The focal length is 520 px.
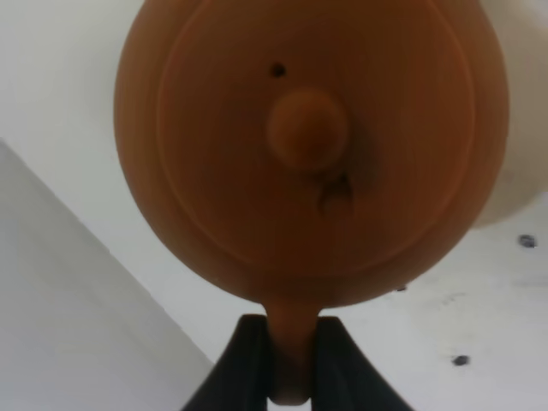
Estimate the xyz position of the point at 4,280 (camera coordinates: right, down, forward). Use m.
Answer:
(-0.193, 0.050, 0.369)

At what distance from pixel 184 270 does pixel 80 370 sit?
0.111 metres

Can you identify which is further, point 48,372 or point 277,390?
point 48,372

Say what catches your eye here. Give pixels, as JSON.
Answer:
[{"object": "brown teapot", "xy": [308, 145]}, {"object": "unheld lid", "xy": [258, 189]}]

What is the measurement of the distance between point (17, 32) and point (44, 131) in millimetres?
67

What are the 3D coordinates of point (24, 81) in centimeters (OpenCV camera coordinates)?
(-15.4, -7.7, 31.7)

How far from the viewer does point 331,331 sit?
0.359 ft

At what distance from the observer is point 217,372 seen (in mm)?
94

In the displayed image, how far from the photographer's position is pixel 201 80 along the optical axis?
0.273 feet

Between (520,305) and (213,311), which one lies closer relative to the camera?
(520,305)

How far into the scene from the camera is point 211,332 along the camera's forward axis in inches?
15.82

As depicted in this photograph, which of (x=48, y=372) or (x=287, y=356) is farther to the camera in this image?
(x=48, y=372)

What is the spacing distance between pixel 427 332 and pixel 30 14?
0.920ft

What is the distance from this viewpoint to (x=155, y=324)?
1.357ft

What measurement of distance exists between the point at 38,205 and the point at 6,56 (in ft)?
0.373

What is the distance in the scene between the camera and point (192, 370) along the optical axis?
42.7 cm

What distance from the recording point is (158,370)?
420mm

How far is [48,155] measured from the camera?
353mm
